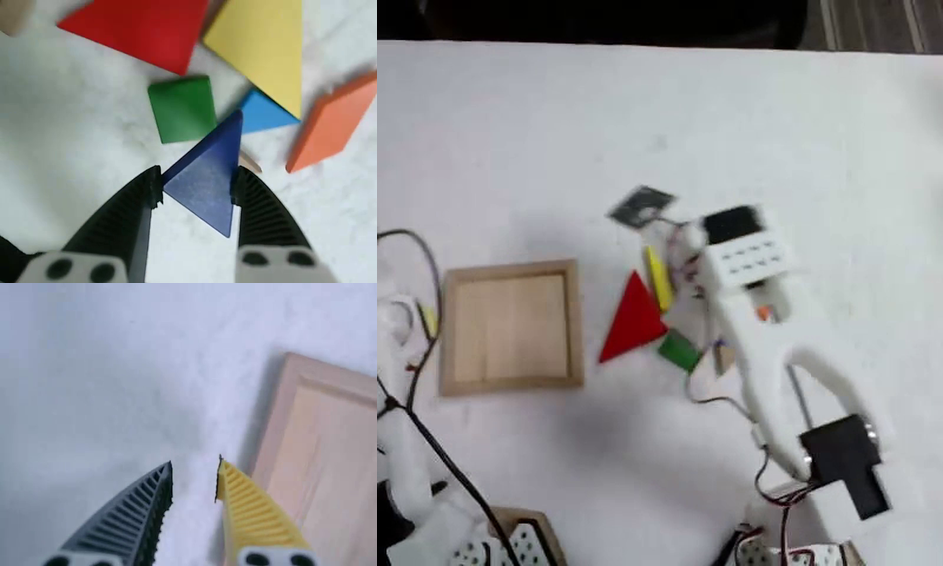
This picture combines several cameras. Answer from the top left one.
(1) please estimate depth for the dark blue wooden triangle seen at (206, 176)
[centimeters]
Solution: The distance between the lens and the dark blue wooden triangle seen at (206, 176) is 12.4 cm.
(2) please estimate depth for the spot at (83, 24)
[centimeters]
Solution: The distance between the lens and the spot at (83, 24) is 13.0 cm.
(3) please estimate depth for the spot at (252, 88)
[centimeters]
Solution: The distance between the lens and the spot at (252, 88) is 14.8 cm.
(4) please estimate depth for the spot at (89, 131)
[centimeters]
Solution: The distance between the lens and the spot at (89, 131) is 16.8 cm.
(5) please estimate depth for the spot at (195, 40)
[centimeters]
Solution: The distance between the lens and the spot at (195, 40) is 13.2 cm.
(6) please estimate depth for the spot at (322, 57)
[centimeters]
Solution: The distance between the lens and the spot at (322, 57) is 14.2 cm.
